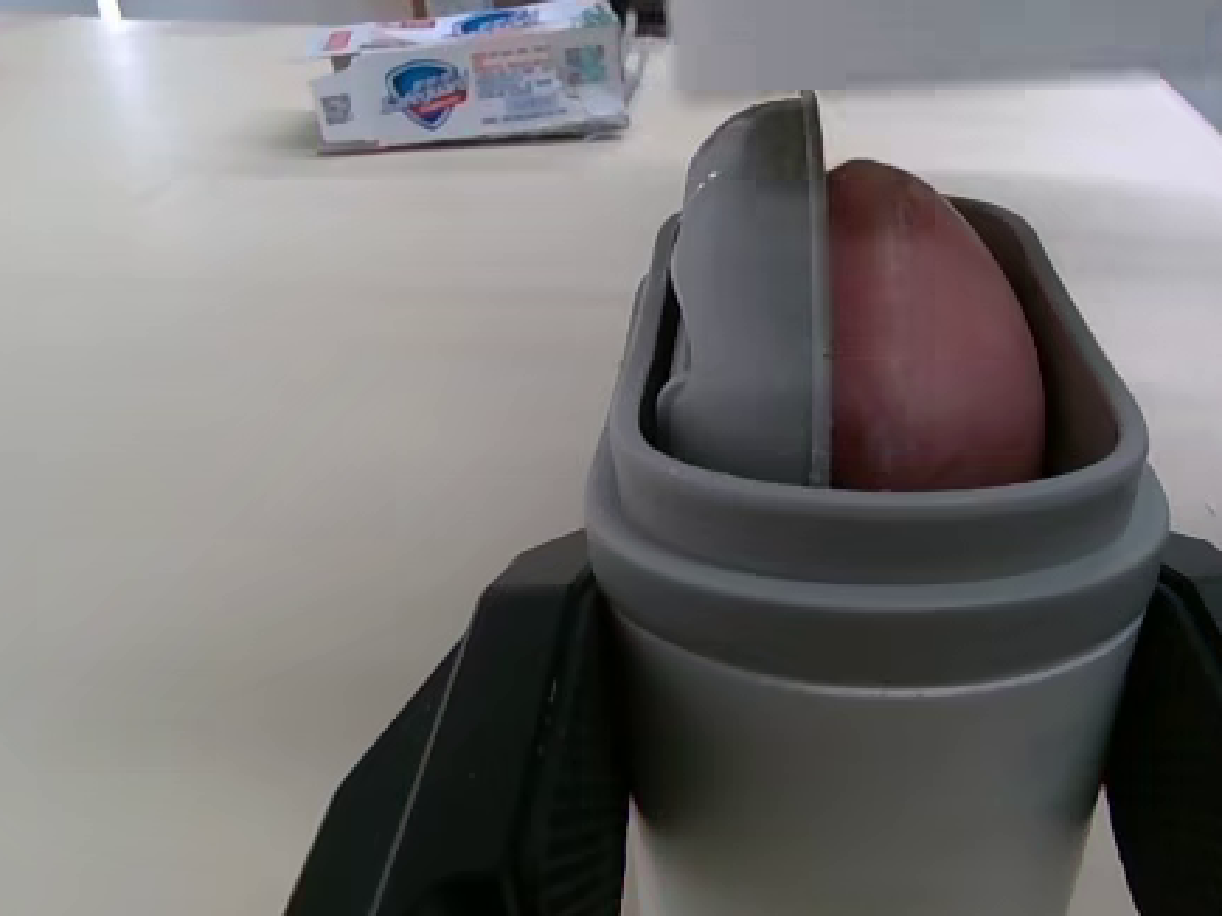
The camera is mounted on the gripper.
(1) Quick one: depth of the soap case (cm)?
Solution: approx. 7.9 centimetres
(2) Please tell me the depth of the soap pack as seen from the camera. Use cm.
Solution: approx. 38.9 centimetres
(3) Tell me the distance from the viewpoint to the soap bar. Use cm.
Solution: approx. 7.8 centimetres
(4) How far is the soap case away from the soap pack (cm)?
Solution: approx. 37.3 centimetres
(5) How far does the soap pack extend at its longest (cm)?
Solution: approx. 10.8 centimetres
